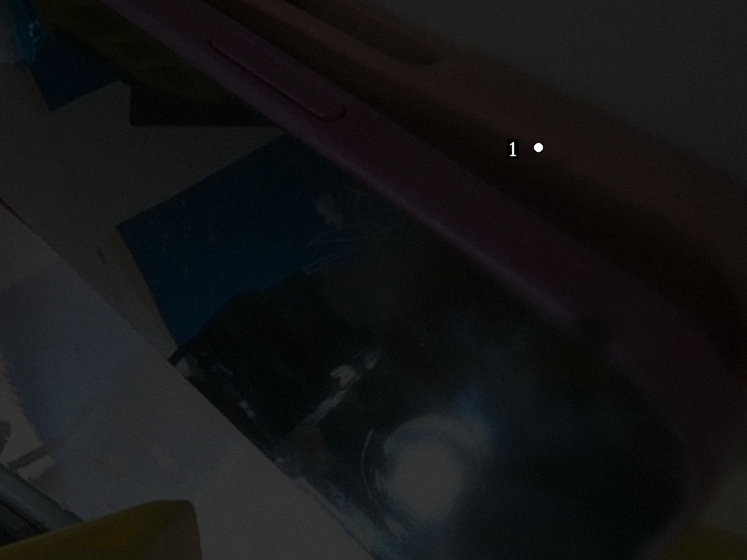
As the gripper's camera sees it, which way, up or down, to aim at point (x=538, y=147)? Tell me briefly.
The gripper should go up.
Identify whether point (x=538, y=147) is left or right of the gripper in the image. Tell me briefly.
Right, that's it.
